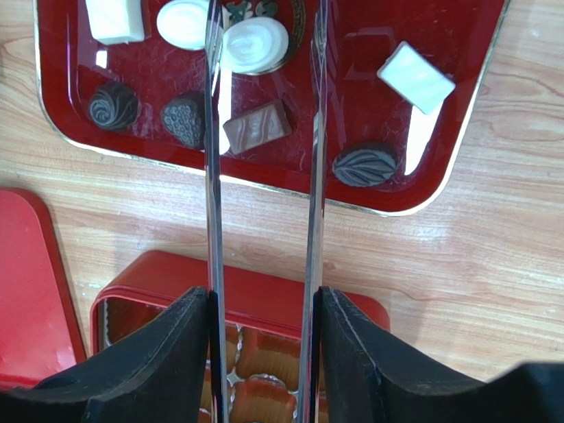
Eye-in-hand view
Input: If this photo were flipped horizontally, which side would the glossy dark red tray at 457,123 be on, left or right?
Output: Left.
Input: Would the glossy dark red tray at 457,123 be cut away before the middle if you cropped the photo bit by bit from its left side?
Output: No.
